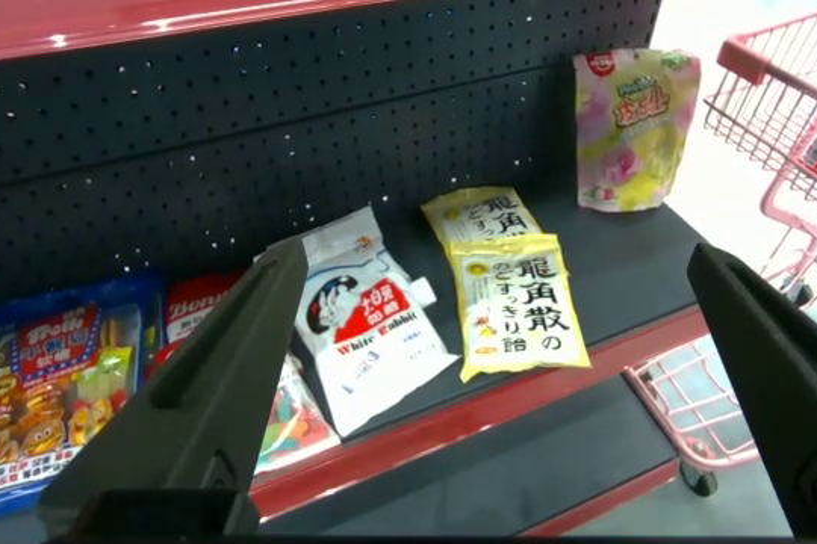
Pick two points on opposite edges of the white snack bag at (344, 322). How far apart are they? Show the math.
Physical size ≈ 12.2 cm
Edge pixels: (306, 345), (410, 285)
Apparent size = √((410 − 306)² + (345 − 285)²) = 120 px
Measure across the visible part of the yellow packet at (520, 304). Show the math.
Physical size ≈ 12.4 cm
Edge pixels: (458, 312), (571, 298)
Apparent size = √((571 − 458)² + (312 − 298)²) = 114 px
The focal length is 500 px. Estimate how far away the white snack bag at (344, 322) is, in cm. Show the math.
Depth = focal length × physical size / apparent size = 500 × 12.2 / 120 = 50.8 cm
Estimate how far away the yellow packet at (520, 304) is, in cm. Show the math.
Depth = focal length × physical size / apparent size = 500 × 12.4 / 114 = 54.4 cm
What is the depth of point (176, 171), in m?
0.522
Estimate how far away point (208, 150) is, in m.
0.521
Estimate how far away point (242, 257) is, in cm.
61.4
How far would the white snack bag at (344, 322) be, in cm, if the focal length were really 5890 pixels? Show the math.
Depth = focal length × physical size / apparent size = 5890 × 12.2 / 120 = 598.8 cm
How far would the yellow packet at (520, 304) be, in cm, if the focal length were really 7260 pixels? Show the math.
Depth = focal length × physical size / apparent size = 7260 × 12.4 / 114 = 789.7 cm
